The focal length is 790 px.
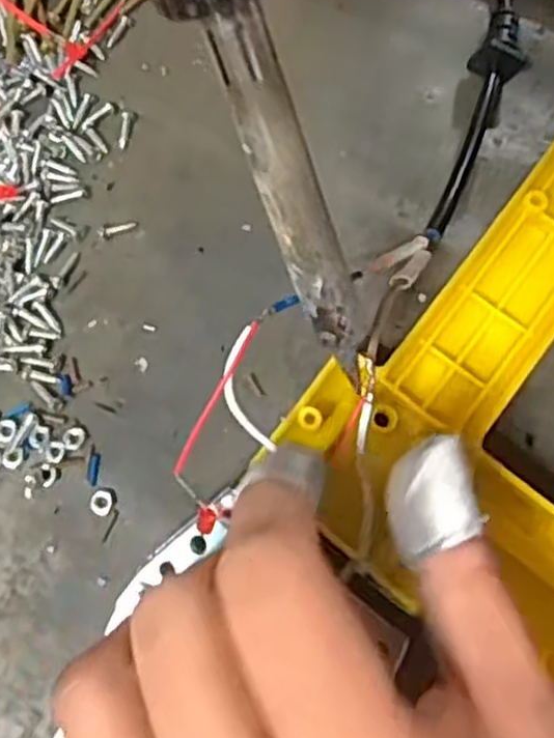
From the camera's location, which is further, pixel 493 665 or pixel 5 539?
pixel 5 539

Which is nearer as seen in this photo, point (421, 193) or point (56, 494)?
point (56, 494)

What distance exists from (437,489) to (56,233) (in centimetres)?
16.8

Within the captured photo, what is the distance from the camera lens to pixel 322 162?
288 millimetres

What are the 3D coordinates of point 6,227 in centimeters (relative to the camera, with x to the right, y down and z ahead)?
(-9.7, -5.1, 27.3)

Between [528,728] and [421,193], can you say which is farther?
[421,193]

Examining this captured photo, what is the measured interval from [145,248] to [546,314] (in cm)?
13.5

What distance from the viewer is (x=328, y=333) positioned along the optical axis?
7.21 inches

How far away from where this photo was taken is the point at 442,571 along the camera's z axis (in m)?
0.169

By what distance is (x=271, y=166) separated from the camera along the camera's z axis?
0.507ft

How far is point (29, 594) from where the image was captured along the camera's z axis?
25.4cm

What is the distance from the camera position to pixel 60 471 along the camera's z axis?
10.22 inches

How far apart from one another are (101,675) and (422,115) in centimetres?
22.5

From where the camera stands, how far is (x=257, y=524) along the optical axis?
15.0 cm

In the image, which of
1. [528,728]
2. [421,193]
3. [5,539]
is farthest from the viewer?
[421,193]

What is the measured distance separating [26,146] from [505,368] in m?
0.184

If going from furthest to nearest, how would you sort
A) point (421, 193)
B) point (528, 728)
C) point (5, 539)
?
point (421, 193) > point (5, 539) > point (528, 728)

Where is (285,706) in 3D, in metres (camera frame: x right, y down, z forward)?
(0.001, 0.053, 0.140)

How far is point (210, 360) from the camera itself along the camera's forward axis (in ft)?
0.892

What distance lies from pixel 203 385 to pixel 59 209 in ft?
0.274

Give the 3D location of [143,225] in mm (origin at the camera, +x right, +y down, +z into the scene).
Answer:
(-49, -53, 281)

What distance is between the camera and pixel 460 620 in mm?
167

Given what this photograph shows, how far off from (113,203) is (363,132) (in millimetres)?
97
